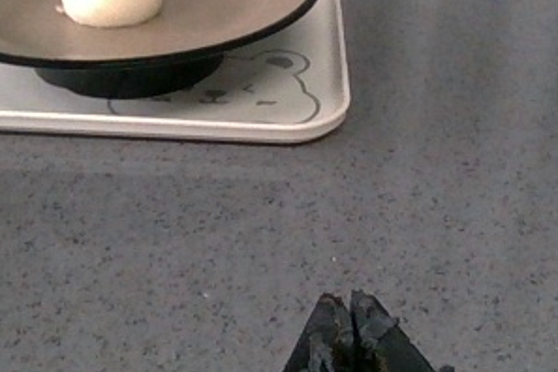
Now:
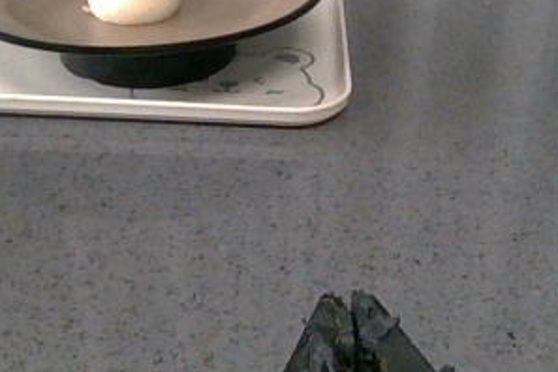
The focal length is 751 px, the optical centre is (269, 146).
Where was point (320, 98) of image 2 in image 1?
[315, 110]
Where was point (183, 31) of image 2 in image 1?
[165, 36]
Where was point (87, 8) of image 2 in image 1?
[61, 8]
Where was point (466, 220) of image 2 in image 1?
[479, 258]
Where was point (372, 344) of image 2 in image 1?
on the gripper
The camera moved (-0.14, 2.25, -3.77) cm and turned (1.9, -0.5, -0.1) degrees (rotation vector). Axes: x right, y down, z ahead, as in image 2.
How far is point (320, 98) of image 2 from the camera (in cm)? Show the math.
Same point in image 1: (315, 110)
Lens distortion: small
Without the rotation = (315, 110) rotated by (-1.9, 0.5, 0.1) degrees = (322, 135)
Disparity in y = 135 - 98 = 37 px
Pixels from centre = 135 - 146 = -11 px
Depth = (focal length · move down - pixels from centre · move ahead) / disparity = (751 · 2.25 - (-11) · (-3.77)) / 37 = (1689.75 - 41.47) / 37 = 1648.28 / 37 = 44.5 cm
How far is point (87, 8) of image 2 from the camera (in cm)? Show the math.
Same point in image 1: (61, 8)
Lens distortion: small
Without the rotation = (61, 8) rotated by (-1.9, 0.5, 0.1) degrees = (69, 34)
Disparity in y = 34 - 8 = 26 px
Pixels from centre = 34 - 146 = -112 px
Depth = (focal length · move down - pixels from centre · move ahead) / disparity = (751 · 2.25 - (-112) · (-3.77)) / 26 = (1689.75 - 422.24) / 26 = 1267.51 / 26 = 48.8 cm
